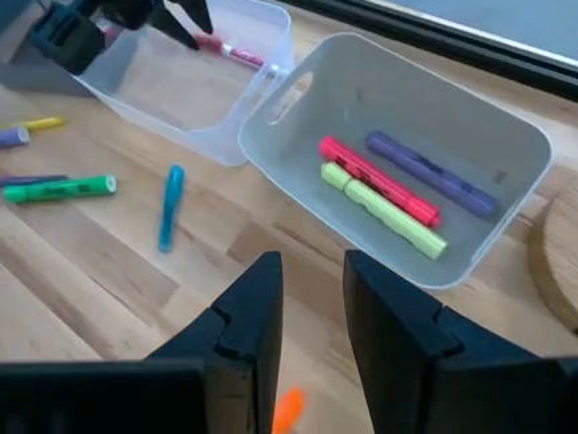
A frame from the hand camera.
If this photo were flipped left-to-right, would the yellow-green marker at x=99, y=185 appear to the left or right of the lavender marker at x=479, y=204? right
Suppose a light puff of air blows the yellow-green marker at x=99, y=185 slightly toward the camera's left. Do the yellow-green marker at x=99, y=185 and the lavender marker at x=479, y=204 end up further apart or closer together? further apart
